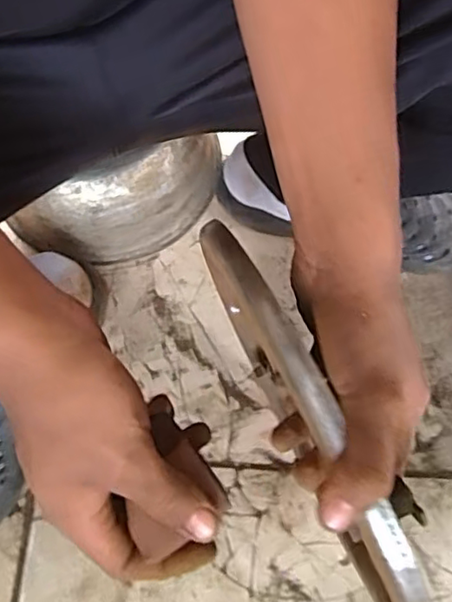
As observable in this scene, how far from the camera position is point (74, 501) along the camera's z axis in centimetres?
28.2

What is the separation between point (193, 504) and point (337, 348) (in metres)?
0.10

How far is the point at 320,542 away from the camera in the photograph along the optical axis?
543mm

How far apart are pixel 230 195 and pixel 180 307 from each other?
122 mm

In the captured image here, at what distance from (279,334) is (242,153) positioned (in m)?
0.30

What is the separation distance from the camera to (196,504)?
29.3 cm

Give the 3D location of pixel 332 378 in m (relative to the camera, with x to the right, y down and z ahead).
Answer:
(0.049, 0.035, 0.276)

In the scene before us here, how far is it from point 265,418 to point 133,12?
37.2 centimetres

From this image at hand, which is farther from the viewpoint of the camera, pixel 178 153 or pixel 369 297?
pixel 178 153

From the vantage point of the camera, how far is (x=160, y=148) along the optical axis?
513 mm

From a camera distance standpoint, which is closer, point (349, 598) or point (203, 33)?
point (203, 33)

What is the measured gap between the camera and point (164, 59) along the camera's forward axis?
0.35 m

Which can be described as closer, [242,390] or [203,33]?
[203,33]

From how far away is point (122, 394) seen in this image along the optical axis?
273 millimetres

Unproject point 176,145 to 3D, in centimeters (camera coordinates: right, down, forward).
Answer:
(-4.3, -13.8, 52.1)

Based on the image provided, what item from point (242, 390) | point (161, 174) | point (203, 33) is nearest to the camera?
point (203, 33)

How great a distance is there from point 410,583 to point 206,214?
0.43 meters

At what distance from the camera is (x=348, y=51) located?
0.867 ft

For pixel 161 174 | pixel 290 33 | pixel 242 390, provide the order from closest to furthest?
pixel 290 33 → pixel 161 174 → pixel 242 390

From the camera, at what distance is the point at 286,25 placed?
26.9cm

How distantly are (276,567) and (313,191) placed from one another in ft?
1.23

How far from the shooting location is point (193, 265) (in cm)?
61.3

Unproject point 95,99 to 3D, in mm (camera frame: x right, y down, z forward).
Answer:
(-79, -122, 358)
